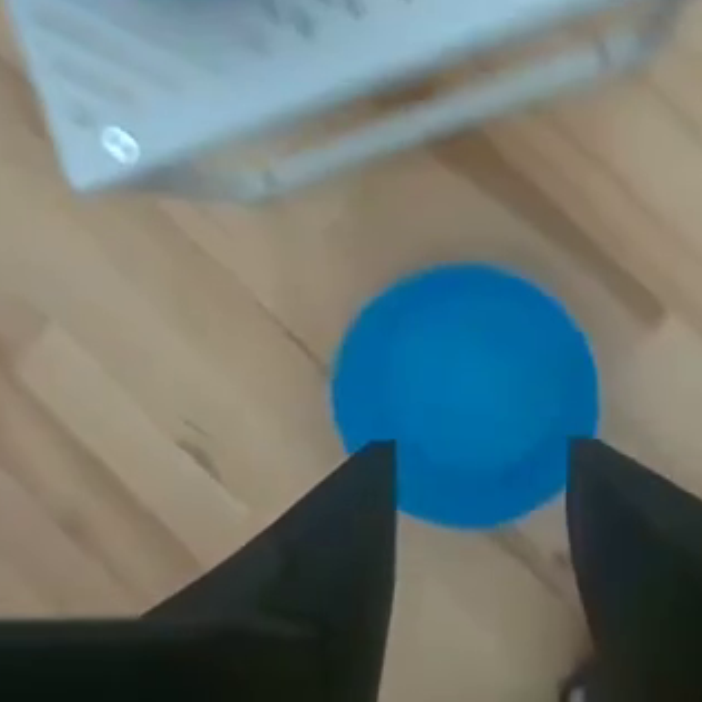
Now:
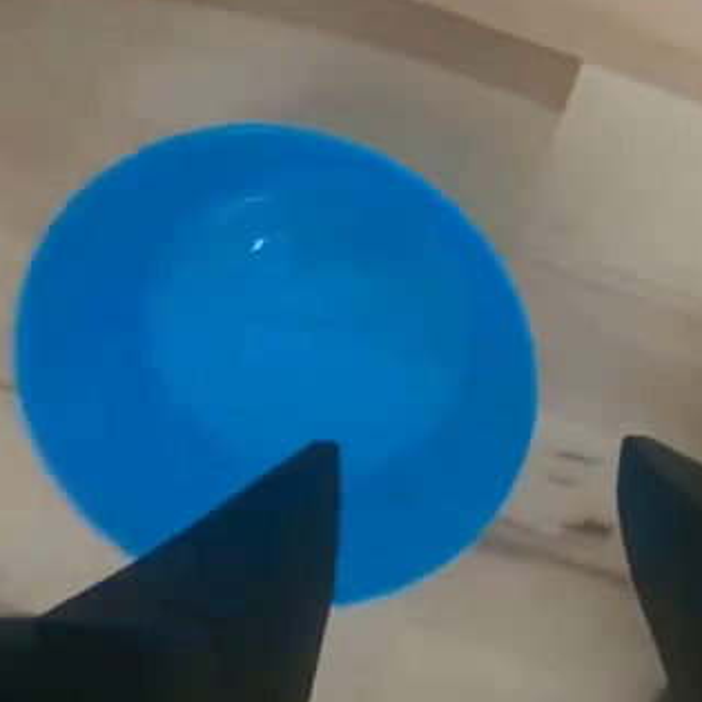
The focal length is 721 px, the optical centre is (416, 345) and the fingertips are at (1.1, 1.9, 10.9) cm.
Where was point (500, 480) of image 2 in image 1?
[529, 502]
